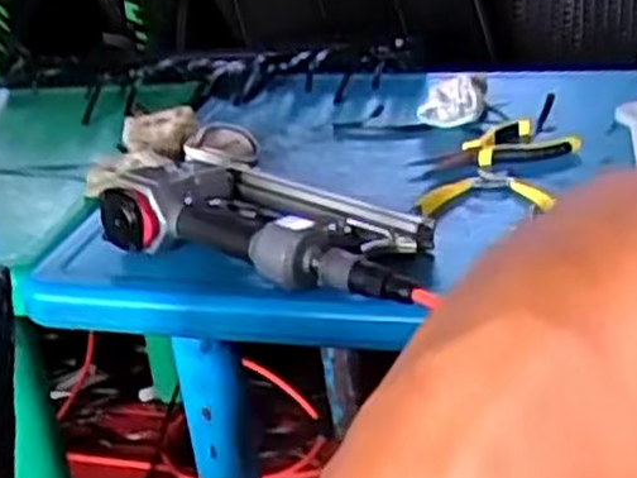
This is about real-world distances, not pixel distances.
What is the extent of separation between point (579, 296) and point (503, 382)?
0.03 metres

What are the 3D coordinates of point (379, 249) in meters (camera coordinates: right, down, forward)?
(0.047, 0.008, 0.722)

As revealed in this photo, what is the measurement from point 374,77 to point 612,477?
3.148ft

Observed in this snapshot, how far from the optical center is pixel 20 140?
3.736 ft

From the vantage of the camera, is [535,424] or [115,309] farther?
[115,309]

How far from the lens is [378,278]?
0.65 meters

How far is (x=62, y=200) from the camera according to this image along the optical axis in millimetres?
949

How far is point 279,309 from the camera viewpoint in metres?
0.70

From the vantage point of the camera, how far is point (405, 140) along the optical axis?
0.98m

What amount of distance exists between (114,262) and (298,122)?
1.125 ft

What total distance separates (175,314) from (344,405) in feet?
2.02

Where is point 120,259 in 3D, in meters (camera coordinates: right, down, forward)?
(-0.166, 0.018, 0.778)

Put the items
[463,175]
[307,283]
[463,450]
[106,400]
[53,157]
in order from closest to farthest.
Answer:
[463,450] < [307,283] < [463,175] < [53,157] < [106,400]

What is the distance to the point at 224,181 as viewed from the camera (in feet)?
2.67

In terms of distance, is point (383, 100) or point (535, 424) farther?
point (383, 100)

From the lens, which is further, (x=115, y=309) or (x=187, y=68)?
(x=187, y=68)

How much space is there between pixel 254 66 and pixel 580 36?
1899mm

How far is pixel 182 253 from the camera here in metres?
0.75

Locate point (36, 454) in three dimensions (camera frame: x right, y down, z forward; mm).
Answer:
(-305, 232, 997)

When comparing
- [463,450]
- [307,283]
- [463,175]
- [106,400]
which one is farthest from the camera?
[106,400]

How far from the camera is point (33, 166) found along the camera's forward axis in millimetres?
1064

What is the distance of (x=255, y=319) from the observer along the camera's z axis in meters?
0.70

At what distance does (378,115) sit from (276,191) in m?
0.27
